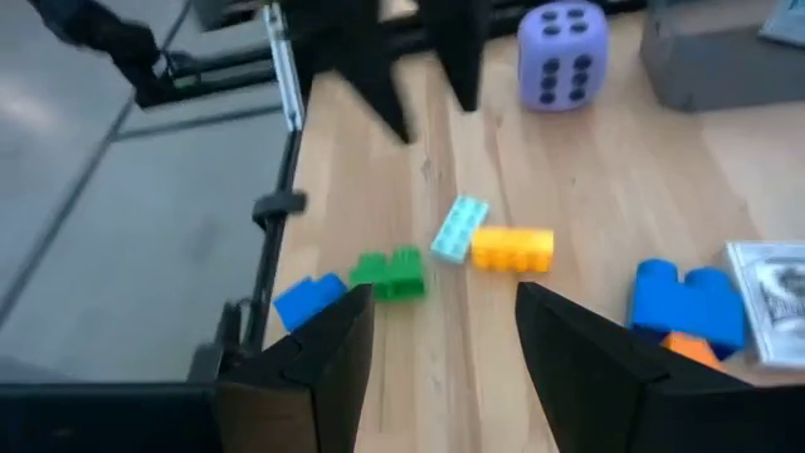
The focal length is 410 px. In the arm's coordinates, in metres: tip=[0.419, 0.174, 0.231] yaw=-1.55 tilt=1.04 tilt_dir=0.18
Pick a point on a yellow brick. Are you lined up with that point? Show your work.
Yellow brick: at (510, 249)
Where the gripper would land if lowered straight down: (505, 446)
Offset right in the image ~ 0.026 m
Offset up in the image ~ 0.133 m
Image right, in the arm's axes = (cos(yaw), sin(yaw)) = (cos(-1.55), sin(-1.55)) = (0.021, -1.000)
Image up, in the arm's axes = (-sin(yaw), cos(yaw)) = (1.000, 0.021)
Move = offset right * image right + offset up * image up = 0.026 * (0.021, -1.000) + 0.133 * (1.000, 0.021) = (0.134, -0.023) m
Goal = tip + move = (0.419, 0.174) + (0.134, -0.023) = (0.553, 0.151) m
Length of the move = sqrt(0.134**2 + (-0.023)**2) = 0.136 m
Lined up (within 0.02 m)? 0.136 >= 0.02, so no
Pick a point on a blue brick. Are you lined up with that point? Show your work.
Blue brick: at (468, 213)
Where the gripper would land if lowered straight down: (505, 446)
Offset right in the image ~ -0.004 m
Offset up in the image ~ 0.190 m
Image right, in the arm's axes = (cos(yaw), sin(yaw)) = (cos(-1.55), sin(-1.55)) = (0.021, -1.000)
Image up, in the arm's axes = (-sin(yaw), cos(yaw)) = (1.000, 0.021)
Move = offset right * image right + offset up * image up = -0.004 * (0.021, -1.000) + 0.190 * (1.000, 0.021) = (0.190, 0.008) m
Goal = tip + move = (0.419, 0.174) + (0.190, 0.008) = (0.609, 0.182) m
Length of the move = sqrt(0.190**2 + 0.008**2) = 0.190 m
Lined up (within 0.02 m)? 0.190 >= 0.02, so no
